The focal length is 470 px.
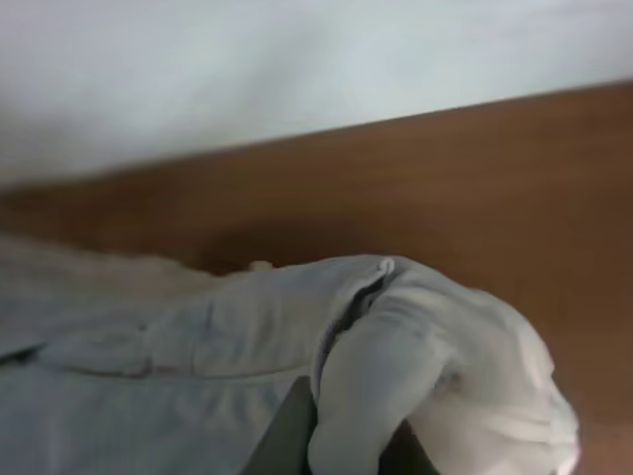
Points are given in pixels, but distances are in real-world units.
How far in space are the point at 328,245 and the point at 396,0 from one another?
0.32 metres

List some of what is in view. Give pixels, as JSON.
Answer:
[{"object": "bunched cloth", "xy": [459, 362]}]

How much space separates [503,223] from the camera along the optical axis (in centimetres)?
57.1

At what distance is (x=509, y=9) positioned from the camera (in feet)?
1.68

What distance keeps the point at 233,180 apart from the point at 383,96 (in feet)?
0.89

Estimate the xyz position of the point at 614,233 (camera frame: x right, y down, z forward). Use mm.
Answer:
(341, -4, 518)

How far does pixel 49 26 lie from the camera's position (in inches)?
23.30

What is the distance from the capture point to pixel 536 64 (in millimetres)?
581

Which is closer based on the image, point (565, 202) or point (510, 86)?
point (565, 202)

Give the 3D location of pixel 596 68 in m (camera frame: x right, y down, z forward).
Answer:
(0.359, -0.217, 0.580)

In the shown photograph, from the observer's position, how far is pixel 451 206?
60.7 centimetres

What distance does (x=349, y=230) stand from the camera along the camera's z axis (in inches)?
25.45

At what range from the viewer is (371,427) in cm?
7.0

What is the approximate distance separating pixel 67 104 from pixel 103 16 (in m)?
0.21

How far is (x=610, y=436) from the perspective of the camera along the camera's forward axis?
0.45 meters

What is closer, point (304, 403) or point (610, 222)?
point (304, 403)

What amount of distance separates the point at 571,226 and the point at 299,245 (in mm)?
350

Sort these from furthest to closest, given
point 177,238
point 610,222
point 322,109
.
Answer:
point 177,238
point 322,109
point 610,222
